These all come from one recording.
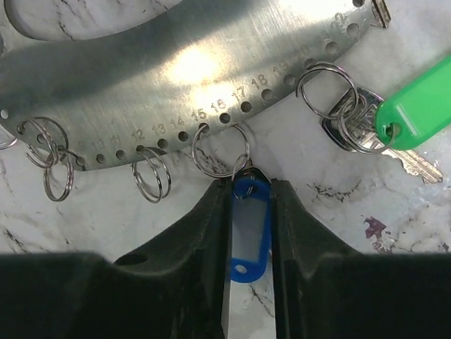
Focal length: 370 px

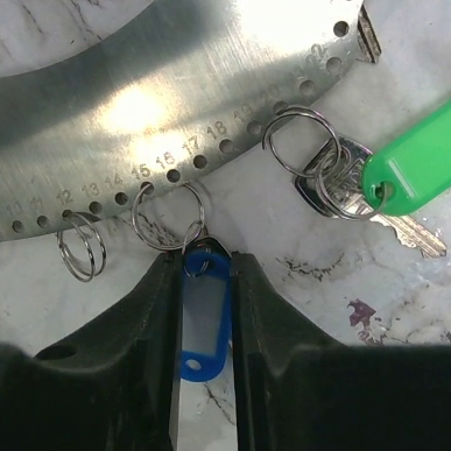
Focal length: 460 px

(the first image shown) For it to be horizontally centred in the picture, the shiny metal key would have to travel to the left.
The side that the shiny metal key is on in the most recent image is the right.
